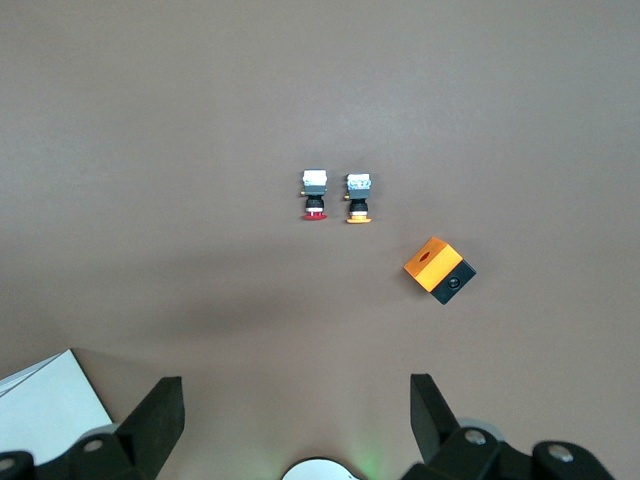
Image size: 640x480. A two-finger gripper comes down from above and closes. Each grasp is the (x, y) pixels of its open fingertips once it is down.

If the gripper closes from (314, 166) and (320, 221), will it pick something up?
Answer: Yes

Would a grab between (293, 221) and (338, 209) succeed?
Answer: Yes

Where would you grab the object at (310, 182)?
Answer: [[298, 194], [330, 194]]

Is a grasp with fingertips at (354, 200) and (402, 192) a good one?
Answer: No

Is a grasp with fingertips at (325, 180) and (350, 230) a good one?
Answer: No

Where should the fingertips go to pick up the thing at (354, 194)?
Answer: [[341, 198], [374, 196]]

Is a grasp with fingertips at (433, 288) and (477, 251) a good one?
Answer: No

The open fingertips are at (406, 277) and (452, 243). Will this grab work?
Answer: Yes

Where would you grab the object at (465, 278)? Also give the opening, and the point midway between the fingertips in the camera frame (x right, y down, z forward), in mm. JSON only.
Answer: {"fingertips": [[418, 288], [466, 258]], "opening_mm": 88, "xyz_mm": [188, 50, 606]}

